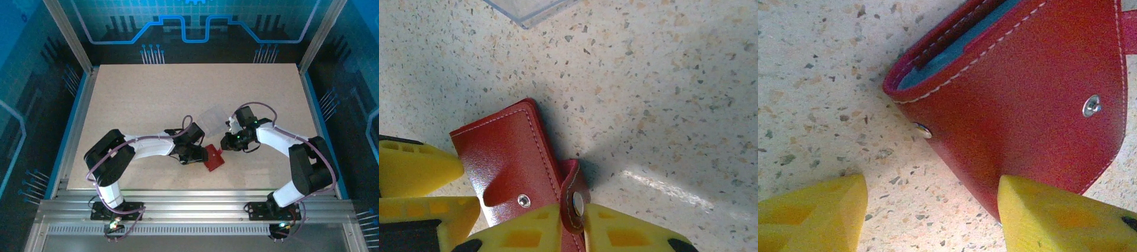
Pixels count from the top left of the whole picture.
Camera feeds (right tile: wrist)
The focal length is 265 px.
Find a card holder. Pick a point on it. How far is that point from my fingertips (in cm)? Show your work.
Where the fingertips would meet: pixel (931, 188), depth: about 9.3 cm
Card holder: pixel (1030, 85), depth: about 7.9 cm
Ahead = object depth - fingertip depth = 7.9 - 9.3 = -1.4 cm
Right of the fingertips: about 2.9 cm
Down from the fingertips: about -3.6 cm
Straight-line distance = sqrt(ahead^2 + right^2 + down^2) = sqrt((-1.4)^2 + 2.9^2 + (-3.6)^2) = 4.8 cm
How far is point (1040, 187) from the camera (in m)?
0.08
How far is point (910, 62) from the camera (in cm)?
7.9
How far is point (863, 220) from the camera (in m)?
0.09
